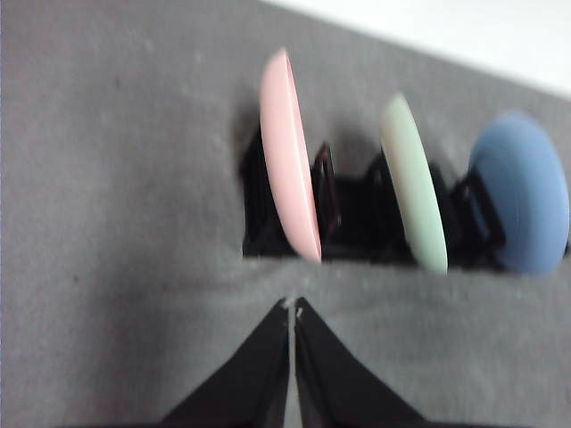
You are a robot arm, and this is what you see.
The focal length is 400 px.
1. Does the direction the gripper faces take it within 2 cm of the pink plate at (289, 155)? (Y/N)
Y
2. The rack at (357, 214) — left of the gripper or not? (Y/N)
N
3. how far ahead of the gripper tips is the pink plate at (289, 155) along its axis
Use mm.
Roughly 189 mm ahead of the tips.
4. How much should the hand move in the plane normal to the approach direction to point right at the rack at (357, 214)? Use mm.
Move the gripper 79 mm right and 103 mm down.
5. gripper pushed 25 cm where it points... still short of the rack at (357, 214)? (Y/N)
Y
